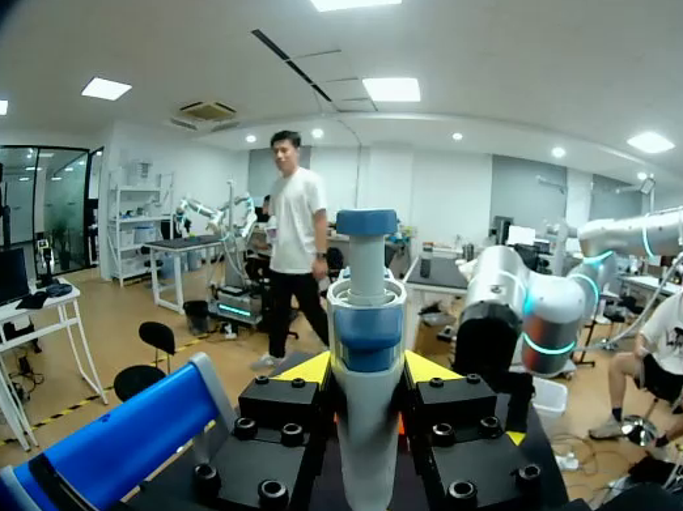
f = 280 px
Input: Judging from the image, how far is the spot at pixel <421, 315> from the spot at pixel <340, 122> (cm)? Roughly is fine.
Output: The distance is about 306 centimeters.
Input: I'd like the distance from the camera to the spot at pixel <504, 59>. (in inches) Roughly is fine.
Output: 64 inches from the camera.
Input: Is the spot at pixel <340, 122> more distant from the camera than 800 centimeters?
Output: Nope
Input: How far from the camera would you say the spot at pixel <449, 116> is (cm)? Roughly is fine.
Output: Depth: 319 centimeters.
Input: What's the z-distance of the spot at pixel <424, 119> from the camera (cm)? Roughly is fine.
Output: 337 centimeters or so.
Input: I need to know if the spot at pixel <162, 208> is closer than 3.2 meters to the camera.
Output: Nope
